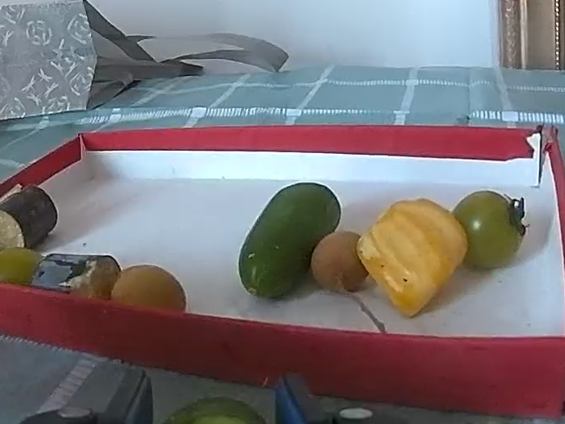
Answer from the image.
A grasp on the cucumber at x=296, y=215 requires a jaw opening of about 3.0 cm.
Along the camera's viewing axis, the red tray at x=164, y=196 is 38.4 cm out.
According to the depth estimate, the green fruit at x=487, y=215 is 24.2 cm from the camera.
